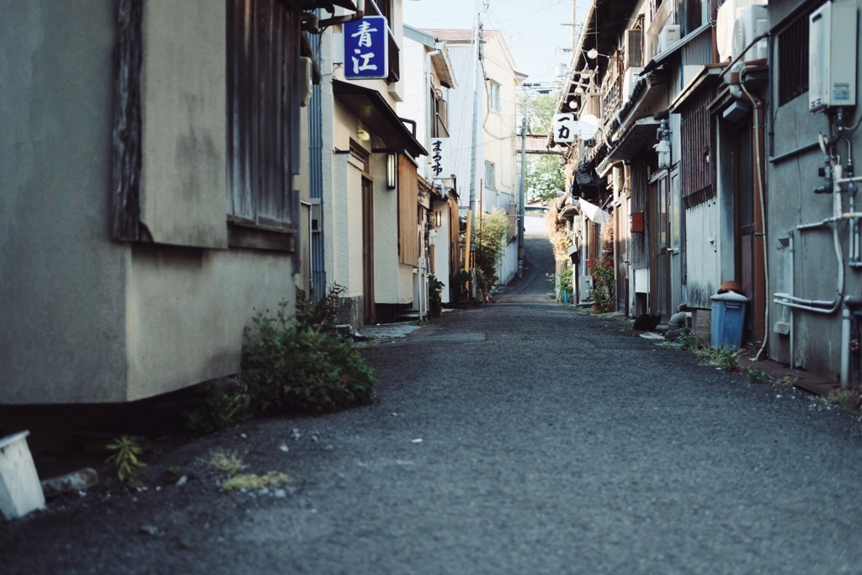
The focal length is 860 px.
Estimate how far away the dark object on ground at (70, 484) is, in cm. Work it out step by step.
Opposite edges: (43, 491), (98, 474)
Physical span ≈ 26.1 cm
Apparent span = √((98 - 43)² + (491 - 474)²) = 58 px
Distance from the camera = focal length × physical span / apparent span = 860 × 26.1 / 58 = 387.0 cm
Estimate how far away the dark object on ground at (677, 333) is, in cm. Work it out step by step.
Opposite edges: (664, 335), (690, 332)
Physical span ≈ 36.4 cm
Apparent span = √((690 - 664)² + (335 - 332)²) = 26 px
Distance from the camera = focal length × physical span / apparent span = 860 × 36.4 / 26 = 1204.0 cm
